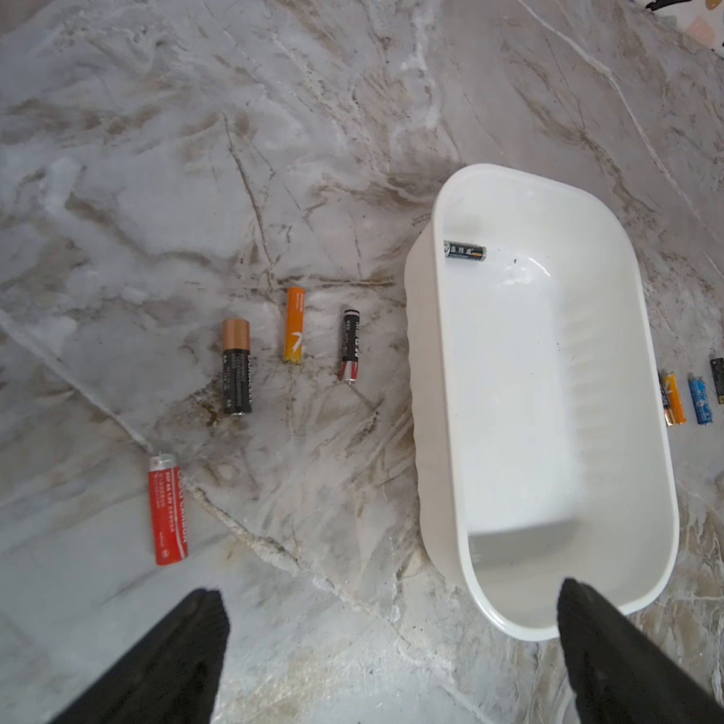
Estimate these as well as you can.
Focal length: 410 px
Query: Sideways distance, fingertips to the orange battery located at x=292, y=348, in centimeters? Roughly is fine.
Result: About 6 centimetres to the left.
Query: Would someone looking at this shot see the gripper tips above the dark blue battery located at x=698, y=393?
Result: No.
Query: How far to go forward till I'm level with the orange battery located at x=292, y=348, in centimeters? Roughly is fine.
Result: About 15 centimetres, forward only.
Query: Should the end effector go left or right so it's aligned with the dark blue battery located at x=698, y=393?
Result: Going by the photo, right.
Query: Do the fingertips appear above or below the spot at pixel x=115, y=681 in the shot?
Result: In the shot, the fingertips are above the spot at pixel x=115, y=681.
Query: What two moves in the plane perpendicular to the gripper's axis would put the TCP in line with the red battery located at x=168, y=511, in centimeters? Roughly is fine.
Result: The sideways and vertical offset from the gripper's axis to the red battery located at x=168, y=511 is 11 centimetres to the left and 5 centimetres down.
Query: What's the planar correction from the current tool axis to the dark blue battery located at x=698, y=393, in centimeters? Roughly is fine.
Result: Go 29 centimetres to the right and 10 centimetres down.
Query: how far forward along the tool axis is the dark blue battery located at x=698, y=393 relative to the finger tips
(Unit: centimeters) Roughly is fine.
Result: About 27 centimetres.
